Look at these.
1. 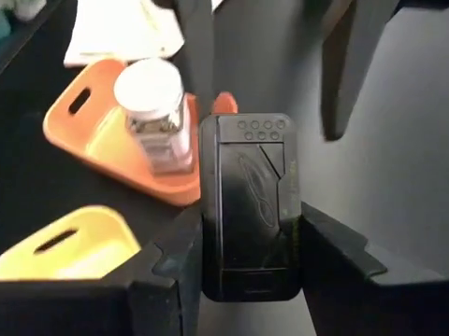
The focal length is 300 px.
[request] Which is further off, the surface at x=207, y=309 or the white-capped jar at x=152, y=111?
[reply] The surface at x=207, y=309
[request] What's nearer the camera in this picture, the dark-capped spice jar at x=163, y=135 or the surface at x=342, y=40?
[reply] The surface at x=342, y=40
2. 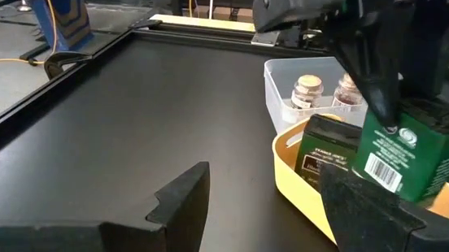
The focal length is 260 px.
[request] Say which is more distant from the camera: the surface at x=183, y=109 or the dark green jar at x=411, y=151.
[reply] The surface at x=183, y=109
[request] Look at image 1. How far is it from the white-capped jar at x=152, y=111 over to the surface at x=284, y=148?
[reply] 13.9 centimeters
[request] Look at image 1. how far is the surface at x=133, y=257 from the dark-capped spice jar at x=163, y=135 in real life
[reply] 18.0 centimeters
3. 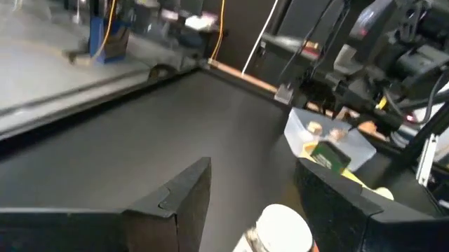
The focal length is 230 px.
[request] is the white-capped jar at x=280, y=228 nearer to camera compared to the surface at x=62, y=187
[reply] Yes
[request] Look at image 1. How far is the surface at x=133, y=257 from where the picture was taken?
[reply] 6.7 centimeters
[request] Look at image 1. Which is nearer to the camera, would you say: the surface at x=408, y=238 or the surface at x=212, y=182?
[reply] The surface at x=212, y=182
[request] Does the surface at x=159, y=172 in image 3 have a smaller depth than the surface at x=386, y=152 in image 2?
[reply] No
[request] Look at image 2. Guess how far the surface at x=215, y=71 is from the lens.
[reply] 50.2 centimeters
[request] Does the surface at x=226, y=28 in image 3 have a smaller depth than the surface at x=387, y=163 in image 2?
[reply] No
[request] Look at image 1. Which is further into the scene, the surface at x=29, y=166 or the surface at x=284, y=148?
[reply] The surface at x=29, y=166
